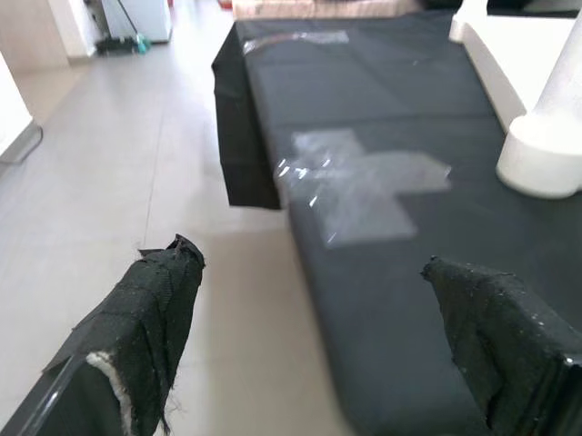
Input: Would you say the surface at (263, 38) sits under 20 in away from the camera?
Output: nope
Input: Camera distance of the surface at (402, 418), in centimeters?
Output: 18.7 cm
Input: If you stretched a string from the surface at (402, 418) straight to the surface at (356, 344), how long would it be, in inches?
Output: 1.7 in
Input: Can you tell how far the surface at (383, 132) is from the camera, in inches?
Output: 15.9 in
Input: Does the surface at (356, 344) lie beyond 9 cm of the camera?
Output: yep
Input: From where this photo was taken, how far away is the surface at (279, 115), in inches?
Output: 16.8 in
